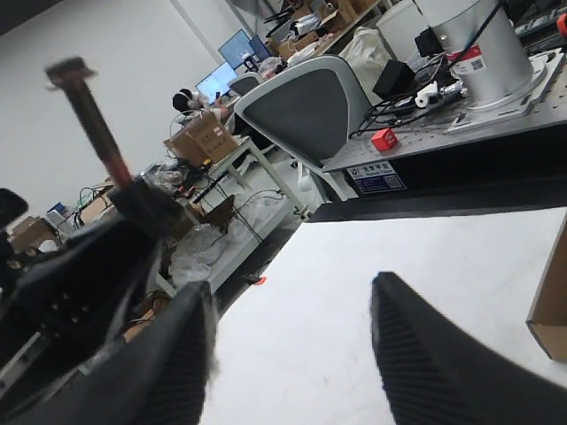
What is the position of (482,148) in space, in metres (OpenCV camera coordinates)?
(0.291, -0.067, 0.640)

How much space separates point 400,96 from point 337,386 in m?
0.624

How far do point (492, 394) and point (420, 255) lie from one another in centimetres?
55.5

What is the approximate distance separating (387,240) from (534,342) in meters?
0.298

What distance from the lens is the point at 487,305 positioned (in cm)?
46.4

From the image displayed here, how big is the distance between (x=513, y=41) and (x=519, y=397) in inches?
26.68

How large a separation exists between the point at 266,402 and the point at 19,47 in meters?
3.547

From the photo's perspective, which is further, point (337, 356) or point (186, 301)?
point (337, 356)

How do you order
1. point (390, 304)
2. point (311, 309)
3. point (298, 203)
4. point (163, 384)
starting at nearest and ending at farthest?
point (163, 384) < point (390, 304) < point (311, 309) < point (298, 203)

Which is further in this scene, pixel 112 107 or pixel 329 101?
pixel 112 107

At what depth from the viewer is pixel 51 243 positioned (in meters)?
2.654

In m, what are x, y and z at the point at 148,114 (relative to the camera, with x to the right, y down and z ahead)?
(-1.124, -0.654, 3.586)

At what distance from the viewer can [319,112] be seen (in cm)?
133.4

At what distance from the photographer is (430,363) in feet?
0.301

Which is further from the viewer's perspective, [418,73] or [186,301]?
[418,73]

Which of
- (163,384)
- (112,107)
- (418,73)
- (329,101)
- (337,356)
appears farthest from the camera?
(112,107)

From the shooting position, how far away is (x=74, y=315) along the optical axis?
9.19 inches

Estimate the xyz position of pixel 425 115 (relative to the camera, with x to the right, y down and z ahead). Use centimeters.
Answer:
(26.0, -14.4, 80.1)

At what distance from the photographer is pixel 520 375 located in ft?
0.253

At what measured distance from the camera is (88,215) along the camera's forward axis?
2134 millimetres

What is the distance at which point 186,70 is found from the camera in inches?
148.04

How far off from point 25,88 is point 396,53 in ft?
9.404

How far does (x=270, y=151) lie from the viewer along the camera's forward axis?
3.789 metres
